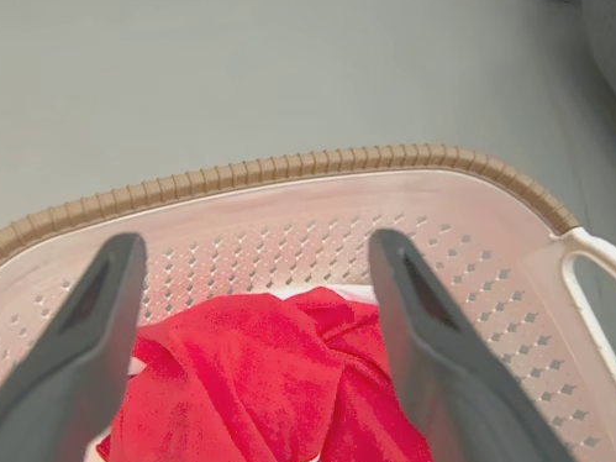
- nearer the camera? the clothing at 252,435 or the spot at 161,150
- the clothing at 252,435
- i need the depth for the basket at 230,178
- 26.3cm
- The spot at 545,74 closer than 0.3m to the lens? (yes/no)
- no
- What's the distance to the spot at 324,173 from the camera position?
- 28.4cm
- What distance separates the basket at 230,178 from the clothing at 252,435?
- 11.1cm
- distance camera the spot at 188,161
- 44.3cm
